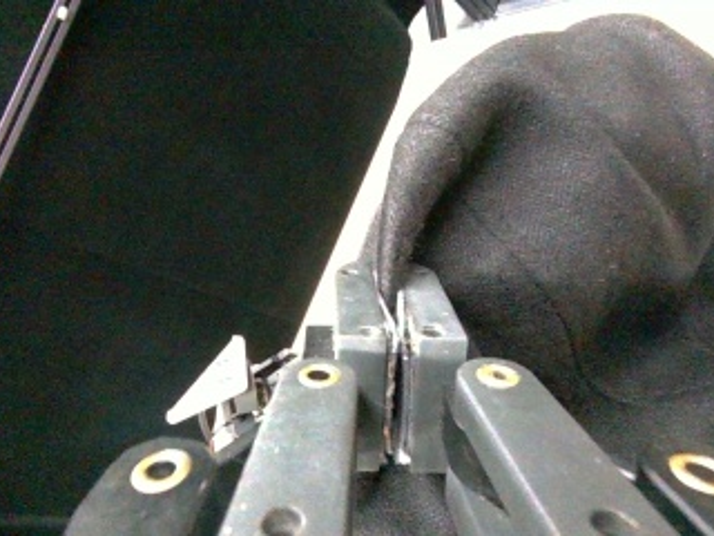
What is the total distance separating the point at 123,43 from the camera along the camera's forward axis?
40.22 inches

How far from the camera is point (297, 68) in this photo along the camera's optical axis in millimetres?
1272

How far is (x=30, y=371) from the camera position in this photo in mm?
1096

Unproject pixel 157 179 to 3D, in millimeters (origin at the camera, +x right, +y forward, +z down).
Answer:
(-478, 1139, -210)

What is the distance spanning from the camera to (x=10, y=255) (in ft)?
3.30

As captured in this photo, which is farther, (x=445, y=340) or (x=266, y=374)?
(x=266, y=374)

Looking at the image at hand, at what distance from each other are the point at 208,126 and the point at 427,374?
1.21 m

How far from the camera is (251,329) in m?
1.39

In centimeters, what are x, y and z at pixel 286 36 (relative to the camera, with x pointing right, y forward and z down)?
(-18.1, 123.1, -59.1)

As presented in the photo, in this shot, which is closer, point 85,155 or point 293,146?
point 85,155

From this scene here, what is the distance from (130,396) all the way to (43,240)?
463 millimetres

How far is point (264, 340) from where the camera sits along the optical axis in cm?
142.8

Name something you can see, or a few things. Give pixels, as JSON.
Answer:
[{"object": "cloth", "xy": [603, 224]}]

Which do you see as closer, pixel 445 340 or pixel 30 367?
pixel 445 340

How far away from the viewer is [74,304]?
1.11 metres

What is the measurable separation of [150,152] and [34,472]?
843 mm

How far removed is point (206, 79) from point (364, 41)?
0.48 metres

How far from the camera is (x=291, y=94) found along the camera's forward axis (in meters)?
1.28
